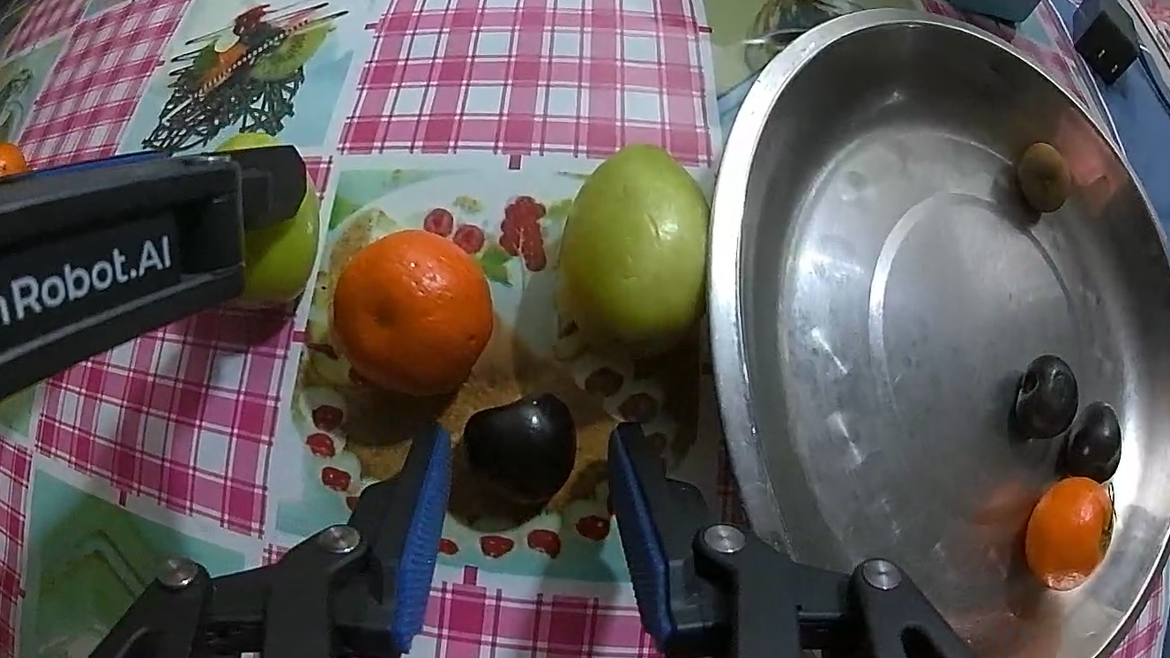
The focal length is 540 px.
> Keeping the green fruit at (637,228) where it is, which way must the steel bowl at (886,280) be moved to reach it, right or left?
Left
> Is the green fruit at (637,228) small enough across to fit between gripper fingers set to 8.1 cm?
Yes
